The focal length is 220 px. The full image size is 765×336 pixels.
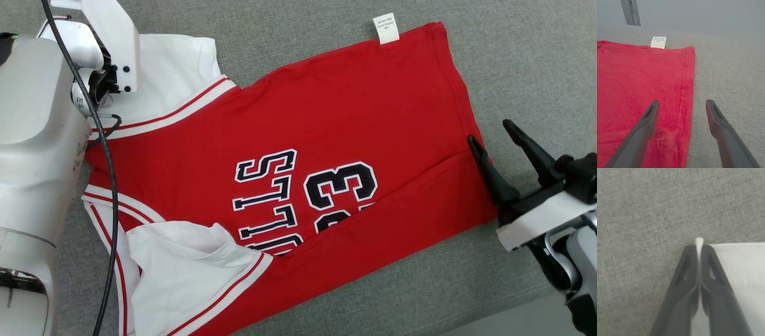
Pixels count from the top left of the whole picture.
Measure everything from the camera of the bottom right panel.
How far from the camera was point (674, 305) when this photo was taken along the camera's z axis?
0.072 meters

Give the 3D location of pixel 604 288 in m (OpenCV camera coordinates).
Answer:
(-0.031, 0.015, 0.094)

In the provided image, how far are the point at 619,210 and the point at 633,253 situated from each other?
21mm

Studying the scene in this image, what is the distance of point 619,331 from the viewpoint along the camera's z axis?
3.61 inches

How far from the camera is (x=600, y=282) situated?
0.095 m

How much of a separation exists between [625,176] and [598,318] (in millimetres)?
61

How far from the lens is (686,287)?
0.078 metres

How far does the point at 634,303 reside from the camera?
0.301ft

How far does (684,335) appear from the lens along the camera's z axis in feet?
0.217

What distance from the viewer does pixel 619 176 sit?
3.94 inches

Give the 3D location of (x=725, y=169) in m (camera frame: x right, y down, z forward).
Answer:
(0.020, -0.037, 0.093)

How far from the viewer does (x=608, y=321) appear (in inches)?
3.64

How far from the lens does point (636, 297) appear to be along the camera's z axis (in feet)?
0.301

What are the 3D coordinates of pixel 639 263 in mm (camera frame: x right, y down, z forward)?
(-17, 4, 93)
